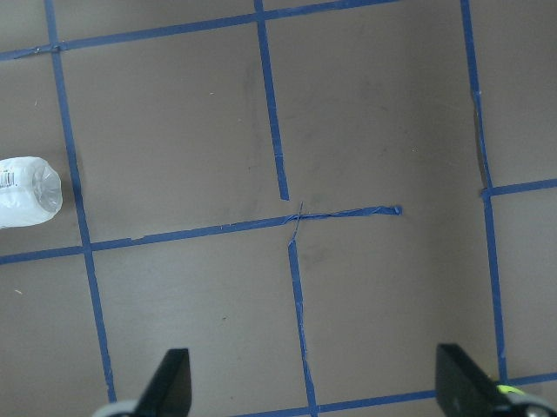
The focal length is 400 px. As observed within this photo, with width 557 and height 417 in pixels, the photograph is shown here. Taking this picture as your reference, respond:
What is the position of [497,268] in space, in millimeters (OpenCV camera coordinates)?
(261, 70, 484)

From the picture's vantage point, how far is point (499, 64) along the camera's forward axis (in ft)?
1.53

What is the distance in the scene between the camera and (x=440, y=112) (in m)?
0.47

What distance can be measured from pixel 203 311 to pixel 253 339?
0.230 ft

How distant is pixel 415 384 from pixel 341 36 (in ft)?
1.40

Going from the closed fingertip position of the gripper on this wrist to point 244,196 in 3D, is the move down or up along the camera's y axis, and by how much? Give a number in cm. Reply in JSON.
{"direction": "up", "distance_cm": 7.4}

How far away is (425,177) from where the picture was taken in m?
0.48

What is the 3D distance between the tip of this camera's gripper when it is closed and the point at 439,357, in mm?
48

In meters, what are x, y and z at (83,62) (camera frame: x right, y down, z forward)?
(-0.228, -0.172, 0.470)

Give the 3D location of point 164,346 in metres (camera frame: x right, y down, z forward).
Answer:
(-0.140, 0.166, 0.492)

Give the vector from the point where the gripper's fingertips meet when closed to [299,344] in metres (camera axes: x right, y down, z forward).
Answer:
(0.012, 0.106, 0.331)

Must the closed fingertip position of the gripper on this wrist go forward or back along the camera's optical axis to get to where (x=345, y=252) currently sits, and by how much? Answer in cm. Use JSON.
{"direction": "forward", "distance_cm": 32.3}

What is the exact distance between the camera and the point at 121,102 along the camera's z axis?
47.3 cm

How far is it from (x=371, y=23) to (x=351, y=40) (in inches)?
1.16

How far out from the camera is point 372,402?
0.50 metres

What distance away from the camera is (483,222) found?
0.48 metres

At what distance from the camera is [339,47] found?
46.7 cm

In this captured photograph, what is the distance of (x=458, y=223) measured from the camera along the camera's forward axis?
0.48 metres

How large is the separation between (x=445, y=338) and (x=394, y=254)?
4.78 inches

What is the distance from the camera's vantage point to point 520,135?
472 millimetres

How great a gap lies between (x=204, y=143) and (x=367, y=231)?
21.9 centimetres

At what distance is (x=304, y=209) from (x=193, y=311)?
0.596 ft
